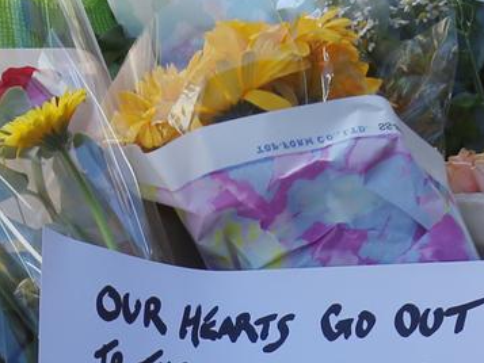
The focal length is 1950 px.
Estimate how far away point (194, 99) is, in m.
1.130
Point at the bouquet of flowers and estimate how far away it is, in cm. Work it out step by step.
Location: (281, 146)
Edge pixels: (118, 79), (462, 233)
Span in pixels = sqrt((462 - 118)**2 + (233 - 79)**2) = 377 px
Actual span ~ 21.8 cm
Distance from the camera = focal length * actual span / span in pixels = 1950 * 21.8 / 377 = 112.8 cm
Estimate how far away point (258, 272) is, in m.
1.107
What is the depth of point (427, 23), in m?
1.202
